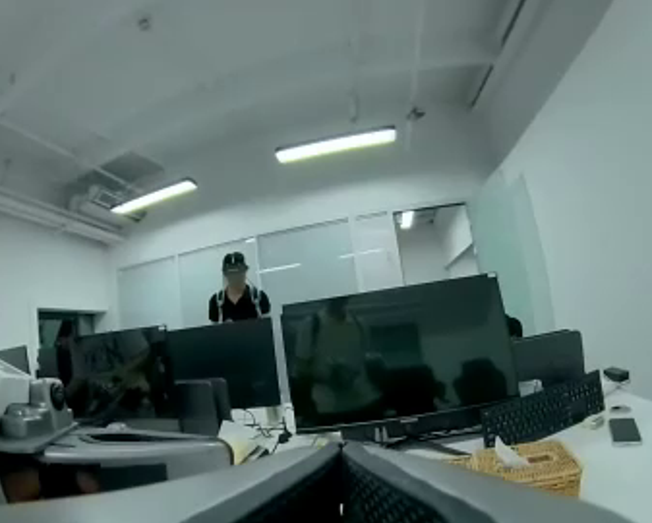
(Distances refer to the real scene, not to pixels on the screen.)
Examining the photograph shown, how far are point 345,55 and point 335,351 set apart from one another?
10.176 feet

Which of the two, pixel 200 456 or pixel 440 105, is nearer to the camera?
pixel 200 456

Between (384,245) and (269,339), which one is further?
(384,245)

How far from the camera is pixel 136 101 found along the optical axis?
2.658m

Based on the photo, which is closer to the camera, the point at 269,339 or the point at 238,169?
the point at 269,339

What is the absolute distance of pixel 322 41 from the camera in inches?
99.32

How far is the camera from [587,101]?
4.493 feet

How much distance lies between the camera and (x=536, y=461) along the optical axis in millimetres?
364

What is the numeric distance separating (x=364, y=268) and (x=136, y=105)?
309.9 cm

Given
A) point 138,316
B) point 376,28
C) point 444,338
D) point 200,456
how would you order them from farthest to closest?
1. point 138,316
2. point 376,28
3. point 444,338
4. point 200,456

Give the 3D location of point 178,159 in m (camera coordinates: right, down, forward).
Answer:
(-1.982, -1.396, 3.723)

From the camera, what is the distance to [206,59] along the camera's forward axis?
245.2 centimetres

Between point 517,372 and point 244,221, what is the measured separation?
3.508 meters

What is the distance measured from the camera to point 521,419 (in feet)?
1.912

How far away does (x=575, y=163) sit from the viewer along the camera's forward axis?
161.1 cm

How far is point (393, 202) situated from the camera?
3449mm

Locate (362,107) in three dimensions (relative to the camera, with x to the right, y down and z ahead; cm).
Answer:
(42.1, -187.6, 337.3)

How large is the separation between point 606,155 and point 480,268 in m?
1.990

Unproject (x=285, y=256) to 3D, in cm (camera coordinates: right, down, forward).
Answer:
(-49.3, -6.2, 354.5)

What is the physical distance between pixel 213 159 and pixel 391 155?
7.845ft

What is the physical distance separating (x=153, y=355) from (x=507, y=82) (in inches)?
145.57

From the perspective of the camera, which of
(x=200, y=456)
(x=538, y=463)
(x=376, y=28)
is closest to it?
(x=200, y=456)

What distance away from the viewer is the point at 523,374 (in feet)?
2.321
